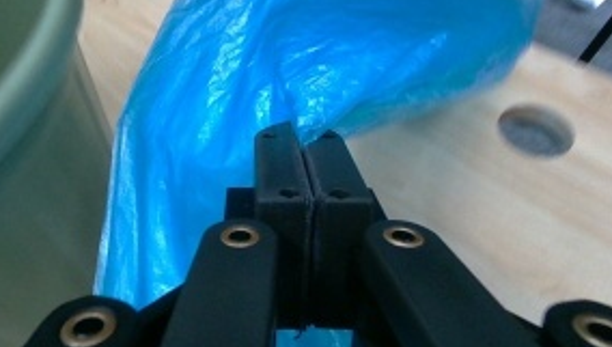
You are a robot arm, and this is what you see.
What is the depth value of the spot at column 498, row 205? approximately 0.326 m
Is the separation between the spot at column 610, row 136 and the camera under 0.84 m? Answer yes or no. yes
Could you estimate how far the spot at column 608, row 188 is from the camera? approximately 0.333 m
